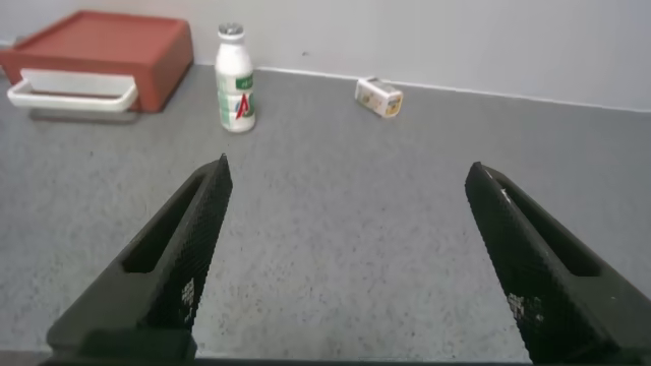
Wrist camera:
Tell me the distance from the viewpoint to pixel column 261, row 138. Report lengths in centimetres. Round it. 49
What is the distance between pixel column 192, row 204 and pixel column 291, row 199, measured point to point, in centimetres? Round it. 31
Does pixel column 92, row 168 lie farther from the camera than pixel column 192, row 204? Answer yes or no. Yes
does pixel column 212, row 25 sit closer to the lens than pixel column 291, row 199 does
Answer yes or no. No
